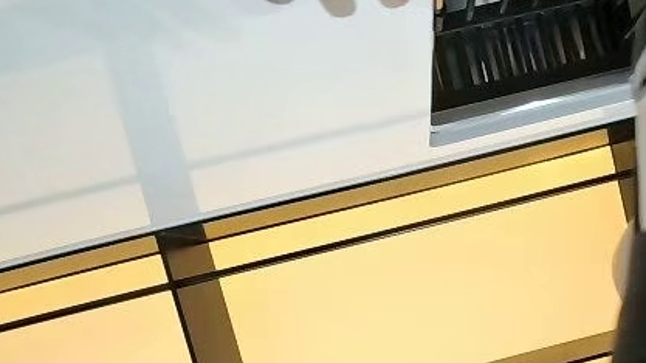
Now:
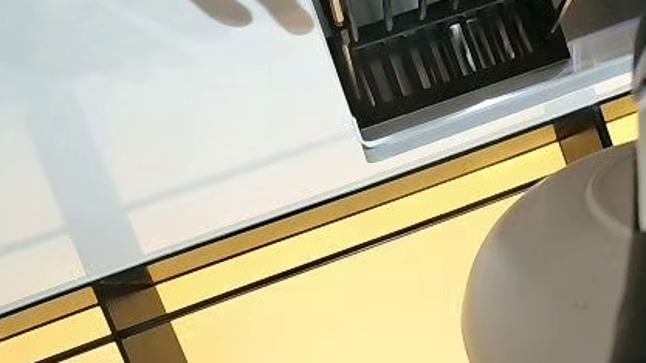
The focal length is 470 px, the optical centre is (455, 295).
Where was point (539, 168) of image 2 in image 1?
[589, 169]
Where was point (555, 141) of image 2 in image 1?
[607, 145]
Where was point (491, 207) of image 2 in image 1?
[537, 203]
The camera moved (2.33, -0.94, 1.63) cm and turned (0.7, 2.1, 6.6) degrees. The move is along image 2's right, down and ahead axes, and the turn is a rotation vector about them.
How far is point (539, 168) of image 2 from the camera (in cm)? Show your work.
In image 1: (589, 169)
Lens distortion: small
With the camera's turn undone = (589, 169) rotated by (-0.7, -2.1, -6.6) degrees = (555, 163)
Parallax in x = 555 - 539 = 16 px
Pixels from centre = 555 - 455 = 100 px
Depth = (focal length * move right - pixels from centre * move ahead) / parallax = (470 * 2.33 - 100 * 1.63) / 16 = (1095.1 - 163) / 16 = 932.1 / 16 = 58.3 cm
